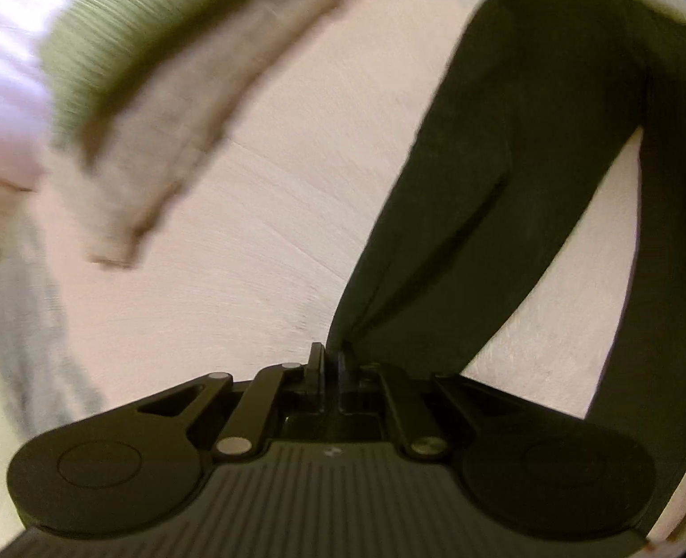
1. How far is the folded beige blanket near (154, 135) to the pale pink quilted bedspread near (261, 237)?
around 194 mm
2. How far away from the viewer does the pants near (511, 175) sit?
around 223 mm
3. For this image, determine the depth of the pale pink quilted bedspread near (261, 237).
around 339 mm
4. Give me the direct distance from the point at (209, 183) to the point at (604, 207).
around 438 mm
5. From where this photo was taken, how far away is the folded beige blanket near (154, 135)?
around 327 mm
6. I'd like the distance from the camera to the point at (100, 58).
around 253 mm
